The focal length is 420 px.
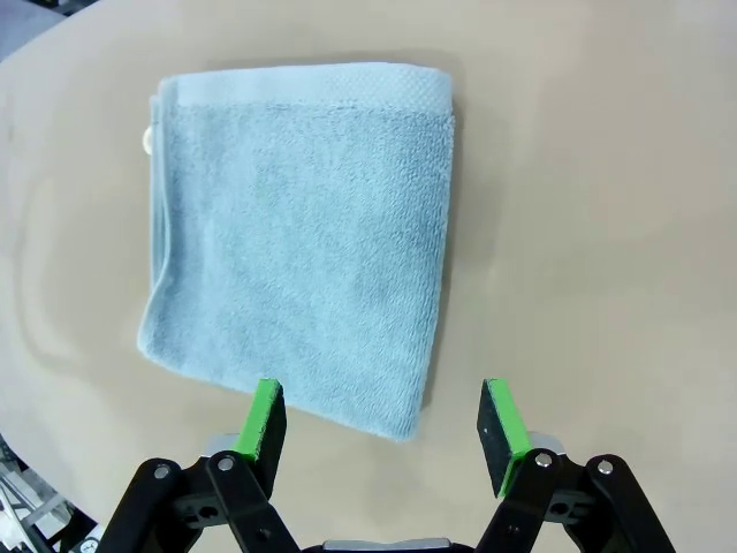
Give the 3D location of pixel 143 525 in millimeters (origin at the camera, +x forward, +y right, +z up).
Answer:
(72, -51, -53)

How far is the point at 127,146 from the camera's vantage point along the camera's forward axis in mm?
254

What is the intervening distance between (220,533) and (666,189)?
16.66 inches

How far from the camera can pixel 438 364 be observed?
0.217m

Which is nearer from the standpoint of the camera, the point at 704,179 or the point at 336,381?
the point at 704,179

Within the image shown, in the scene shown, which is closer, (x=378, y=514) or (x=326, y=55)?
(x=326, y=55)

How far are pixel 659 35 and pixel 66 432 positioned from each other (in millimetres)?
635

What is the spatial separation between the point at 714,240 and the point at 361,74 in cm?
19.5

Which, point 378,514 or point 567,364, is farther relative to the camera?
point 378,514

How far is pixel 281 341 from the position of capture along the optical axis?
240mm

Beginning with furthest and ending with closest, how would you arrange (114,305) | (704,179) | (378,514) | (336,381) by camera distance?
(114,305) > (378,514) > (336,381) > (704,179)

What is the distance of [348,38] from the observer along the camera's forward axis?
0.635ft

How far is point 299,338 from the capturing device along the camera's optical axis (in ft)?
0.776

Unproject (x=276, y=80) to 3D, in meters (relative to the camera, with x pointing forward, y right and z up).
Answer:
(0.202, -0.050, 0.111)

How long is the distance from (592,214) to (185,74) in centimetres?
25.2

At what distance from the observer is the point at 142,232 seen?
26.3cm

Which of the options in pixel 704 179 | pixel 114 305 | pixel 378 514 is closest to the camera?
pixel 704 179

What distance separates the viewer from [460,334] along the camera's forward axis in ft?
0.688

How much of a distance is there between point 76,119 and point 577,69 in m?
0.363

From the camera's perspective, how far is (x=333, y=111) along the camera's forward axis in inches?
7.80

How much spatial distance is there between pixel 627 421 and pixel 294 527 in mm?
248

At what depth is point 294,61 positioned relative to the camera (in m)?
0.205

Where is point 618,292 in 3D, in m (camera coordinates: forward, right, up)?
(0.179, 0.122, -0.003)
